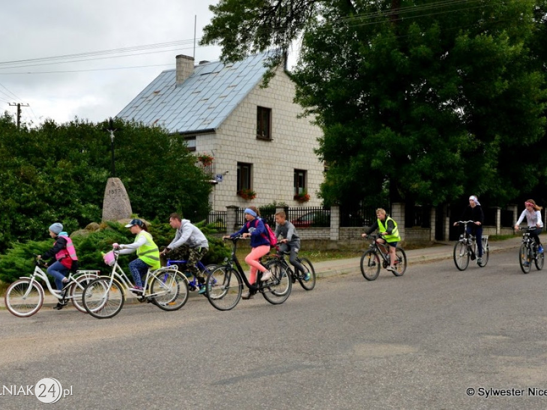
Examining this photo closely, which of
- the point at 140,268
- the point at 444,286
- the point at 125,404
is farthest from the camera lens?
the point at 444,286

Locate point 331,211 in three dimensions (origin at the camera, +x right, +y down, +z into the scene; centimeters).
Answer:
(232, 24, 2802)

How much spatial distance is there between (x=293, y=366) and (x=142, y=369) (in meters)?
1.56

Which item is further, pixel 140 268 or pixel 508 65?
pixel 508 65

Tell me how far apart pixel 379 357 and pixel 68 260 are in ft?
22.4

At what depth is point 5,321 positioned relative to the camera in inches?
461

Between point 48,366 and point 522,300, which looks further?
point 522,300

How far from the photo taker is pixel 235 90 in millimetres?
41015

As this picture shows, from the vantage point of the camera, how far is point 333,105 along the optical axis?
26.1 meters

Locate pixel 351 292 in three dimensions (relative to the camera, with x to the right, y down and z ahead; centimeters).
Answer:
(155, 174, 1394)

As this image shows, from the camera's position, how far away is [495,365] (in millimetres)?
7286

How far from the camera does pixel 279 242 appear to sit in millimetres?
13445

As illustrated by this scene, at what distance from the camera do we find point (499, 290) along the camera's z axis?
13.5m

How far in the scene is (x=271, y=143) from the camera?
4219cm

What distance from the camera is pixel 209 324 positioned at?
33.9ft

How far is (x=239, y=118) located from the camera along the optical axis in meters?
40.1

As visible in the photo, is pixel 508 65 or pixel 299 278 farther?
pixel 508 65

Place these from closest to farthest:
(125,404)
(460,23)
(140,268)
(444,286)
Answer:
(125,404) → (140,268) → (444,286) → (460,23)

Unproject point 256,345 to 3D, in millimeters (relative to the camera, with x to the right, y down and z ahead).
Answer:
(-204, 1705, 8548)

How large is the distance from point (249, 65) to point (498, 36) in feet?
71.3

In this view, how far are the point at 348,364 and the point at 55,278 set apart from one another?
693 centimetres

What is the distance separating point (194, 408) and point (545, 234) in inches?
1304

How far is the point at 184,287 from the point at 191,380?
5471 mm
